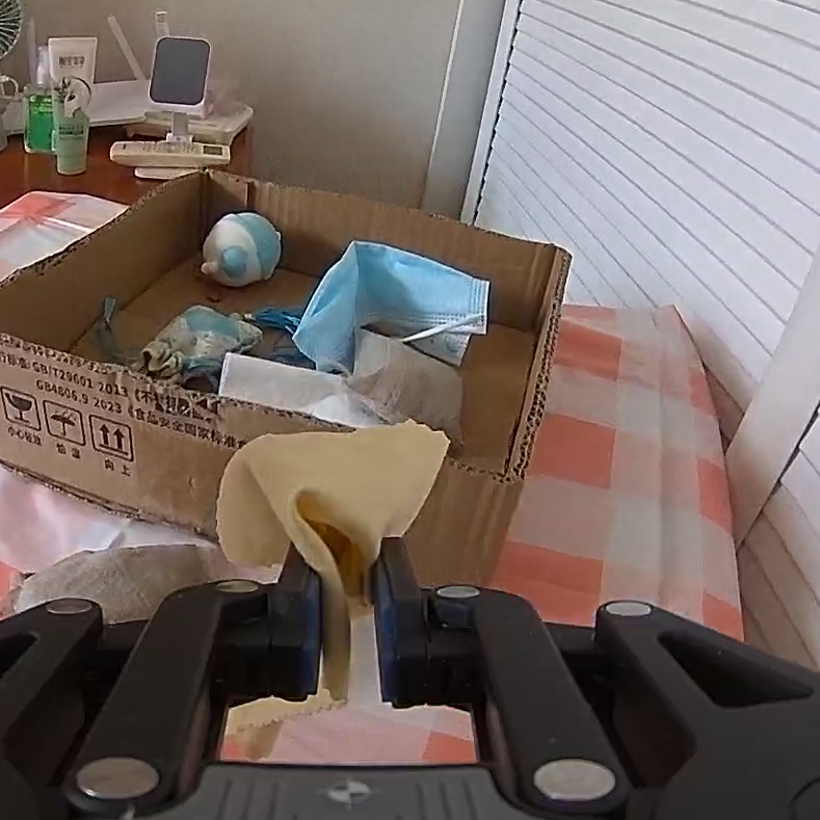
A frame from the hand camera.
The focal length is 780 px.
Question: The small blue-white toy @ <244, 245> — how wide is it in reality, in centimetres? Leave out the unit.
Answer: 4.8

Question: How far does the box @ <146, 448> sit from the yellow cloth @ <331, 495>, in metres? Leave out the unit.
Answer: 0.188

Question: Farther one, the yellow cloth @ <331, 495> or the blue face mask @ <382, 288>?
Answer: blue face mask

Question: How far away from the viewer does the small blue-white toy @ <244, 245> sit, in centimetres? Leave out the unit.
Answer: 46.8

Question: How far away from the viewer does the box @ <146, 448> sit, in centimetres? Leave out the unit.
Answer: 30.9

